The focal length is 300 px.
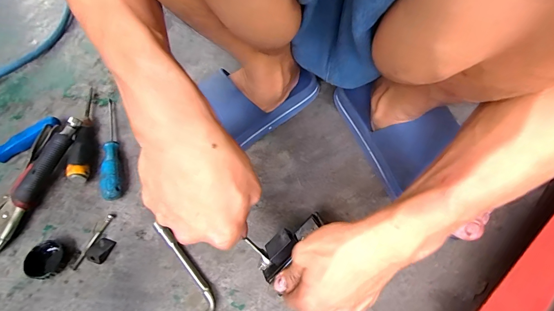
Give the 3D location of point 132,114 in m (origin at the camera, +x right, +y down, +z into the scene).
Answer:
(-0.105, -0.030, 0.217)

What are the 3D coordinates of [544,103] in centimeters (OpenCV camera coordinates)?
(18.0, -3.5, 20.1)

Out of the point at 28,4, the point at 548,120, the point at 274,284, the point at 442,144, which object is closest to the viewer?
the point at 548,120

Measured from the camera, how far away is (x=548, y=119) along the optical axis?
202 millimetres

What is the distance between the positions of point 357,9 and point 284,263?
0.243 meters

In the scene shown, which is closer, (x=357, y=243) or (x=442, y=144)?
(x=357, y=243)

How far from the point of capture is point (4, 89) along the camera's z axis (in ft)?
1.791

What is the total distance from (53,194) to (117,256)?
0.485 feet

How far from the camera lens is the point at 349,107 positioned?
18.54 inches

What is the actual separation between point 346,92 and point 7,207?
0.502 metres

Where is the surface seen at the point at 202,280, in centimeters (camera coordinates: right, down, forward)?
(-8.8, 14.9, 35.6)

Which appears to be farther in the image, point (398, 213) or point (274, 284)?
point (274, 284)

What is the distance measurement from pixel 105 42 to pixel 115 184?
252mm

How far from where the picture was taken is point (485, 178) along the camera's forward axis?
8.57 inches

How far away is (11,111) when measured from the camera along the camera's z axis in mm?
522

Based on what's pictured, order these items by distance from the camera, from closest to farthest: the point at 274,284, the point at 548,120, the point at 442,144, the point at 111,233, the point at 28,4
1. the point at 548,120
2. the point at 274,284
3. the point at 442,144
4. the point at 111,233
5. the point at 28,4

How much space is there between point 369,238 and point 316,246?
0.046m

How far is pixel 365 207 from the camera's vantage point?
1.308 ft

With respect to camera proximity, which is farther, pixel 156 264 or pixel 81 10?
pixel 156 264

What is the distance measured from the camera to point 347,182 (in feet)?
1.381

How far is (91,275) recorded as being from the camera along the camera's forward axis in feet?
1.213

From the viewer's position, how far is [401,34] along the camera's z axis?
6.50 inches

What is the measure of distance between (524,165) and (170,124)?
24.7cm
